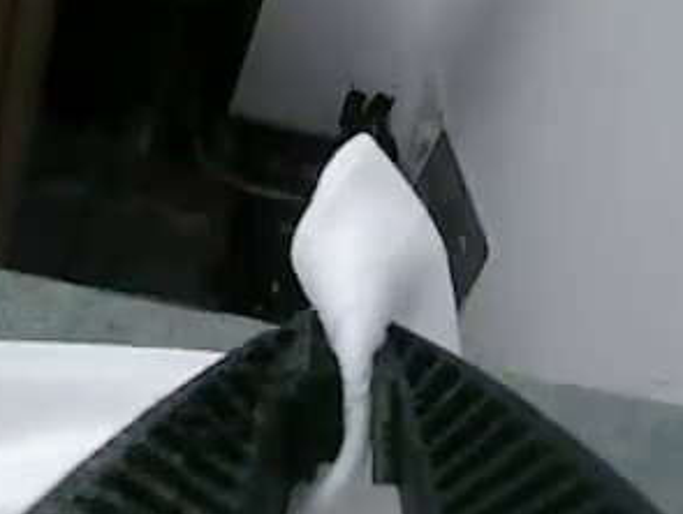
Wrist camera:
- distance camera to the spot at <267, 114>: 1549 millimetres
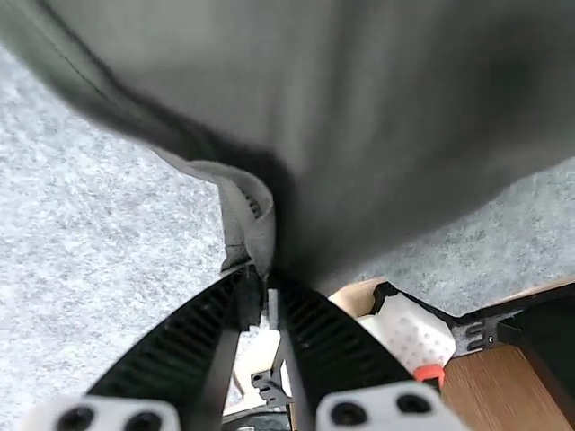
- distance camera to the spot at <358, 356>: 90 millimetres
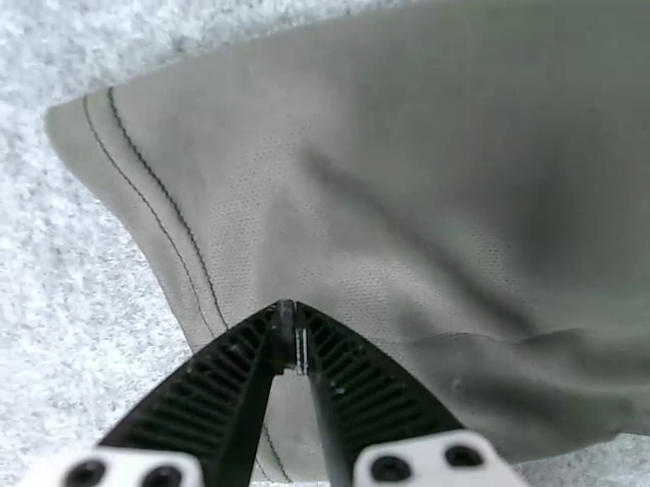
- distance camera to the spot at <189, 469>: 72 millimetres
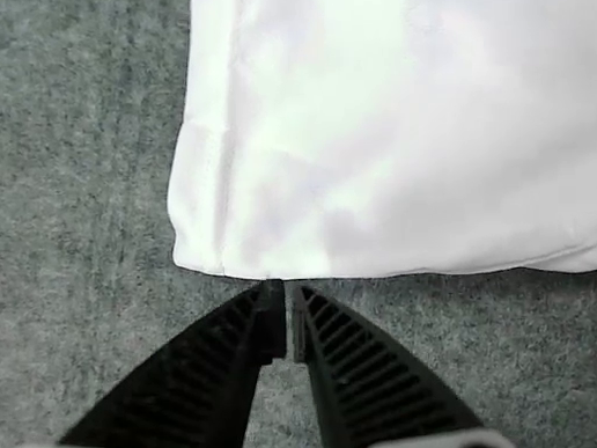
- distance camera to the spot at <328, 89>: 185 millimetres
